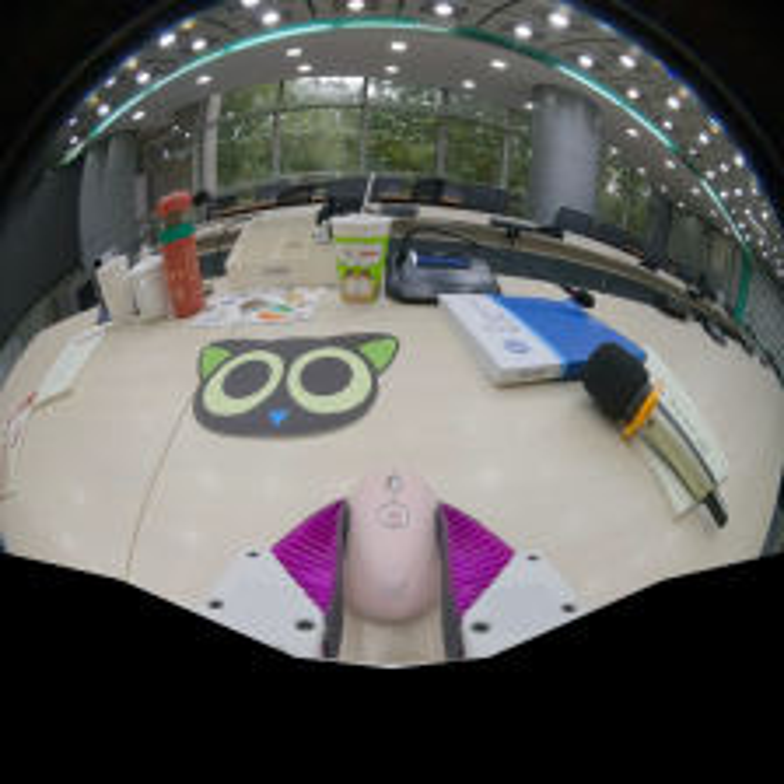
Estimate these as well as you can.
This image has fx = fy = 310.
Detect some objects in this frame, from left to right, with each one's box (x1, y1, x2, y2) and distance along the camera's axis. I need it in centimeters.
- red bottle: [158, 192, 206, 318], 33.2 cm
- black cat mouse pad: [192, 332, 399, 438], 29.7 cm
- colorful sticker sheet: [192, 287, 322, 326], 45.3 cm
- beige box: [224, 220, 336, 290], 50.6 cm
- green paper cup: [332, 214, 392, 304], 37.1 cm
- black conference microphone base: [388, 224, 595, 308], 47.3 cm
- blue and white book: [438, 294, 644, 385], 34.3 cm

